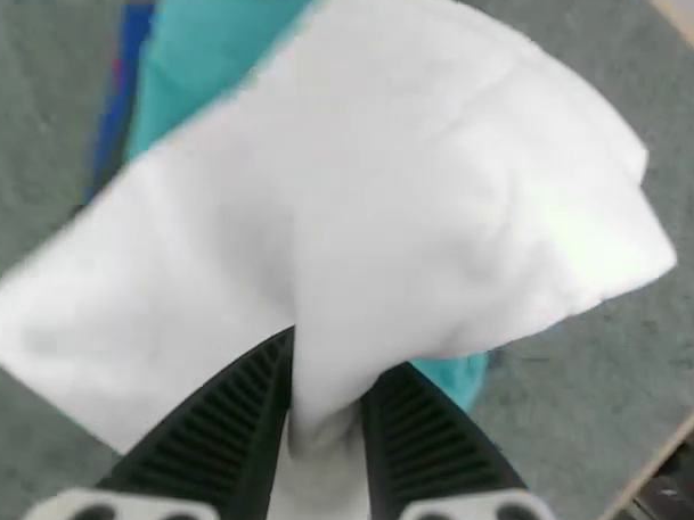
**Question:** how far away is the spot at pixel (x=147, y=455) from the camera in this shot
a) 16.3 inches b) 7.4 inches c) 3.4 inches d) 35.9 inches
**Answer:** c

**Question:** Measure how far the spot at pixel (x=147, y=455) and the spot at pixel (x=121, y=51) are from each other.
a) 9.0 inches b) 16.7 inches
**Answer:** a

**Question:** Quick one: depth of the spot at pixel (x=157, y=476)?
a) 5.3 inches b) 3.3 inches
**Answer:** b

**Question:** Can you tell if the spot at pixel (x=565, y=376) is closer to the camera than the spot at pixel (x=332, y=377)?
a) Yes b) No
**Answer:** b

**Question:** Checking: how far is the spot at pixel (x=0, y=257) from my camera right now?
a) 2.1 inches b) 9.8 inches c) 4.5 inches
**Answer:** b

